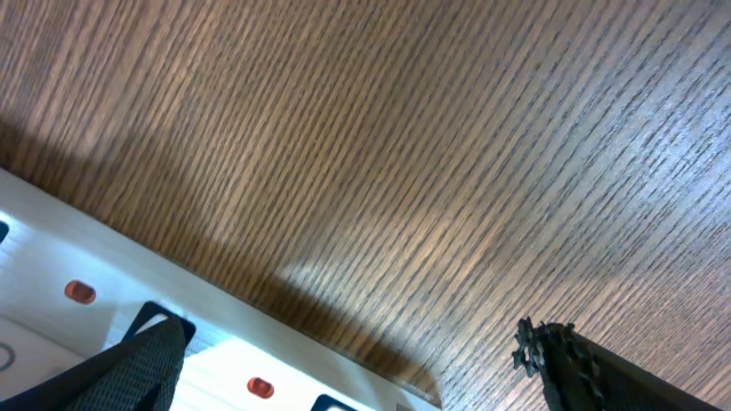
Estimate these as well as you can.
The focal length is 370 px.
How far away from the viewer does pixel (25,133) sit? 10.9 centimetres
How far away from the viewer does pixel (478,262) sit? 11.5 centimetres
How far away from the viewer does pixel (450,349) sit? 12.2 centimetres
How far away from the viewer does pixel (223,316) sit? 10.5 centimetres
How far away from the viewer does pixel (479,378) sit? 12.4 centimetres
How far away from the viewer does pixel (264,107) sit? 10.6 centimetres
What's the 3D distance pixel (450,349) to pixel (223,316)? 7.2 centimetres
